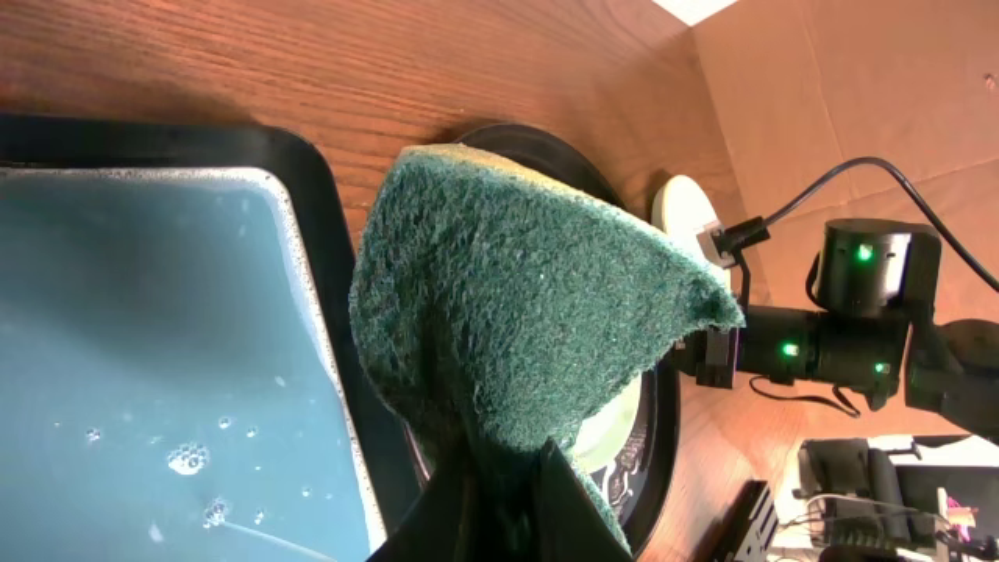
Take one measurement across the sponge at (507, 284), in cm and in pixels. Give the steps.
True span ≈ 5.5 cm
Edges: (373, 384), (613, 206)
Apparent span = √((613 − 373)² + (384 − 206)²) = 299 px
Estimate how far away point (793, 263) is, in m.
0.874
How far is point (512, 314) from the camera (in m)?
0.084
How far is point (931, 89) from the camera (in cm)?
71.6
